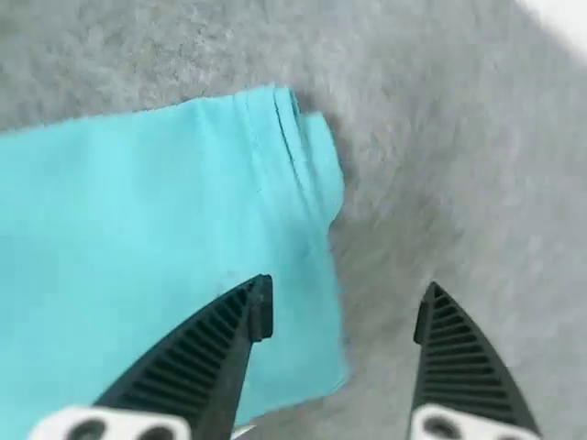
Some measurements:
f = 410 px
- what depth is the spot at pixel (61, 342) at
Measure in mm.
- 180 mm
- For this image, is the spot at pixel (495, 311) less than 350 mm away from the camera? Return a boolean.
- True
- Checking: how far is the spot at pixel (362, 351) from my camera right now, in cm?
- 22.8 cm
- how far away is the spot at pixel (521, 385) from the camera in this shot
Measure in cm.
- 26.1 cm
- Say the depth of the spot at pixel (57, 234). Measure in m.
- 0.178 m
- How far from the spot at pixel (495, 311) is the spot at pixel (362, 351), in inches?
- 3.5 in
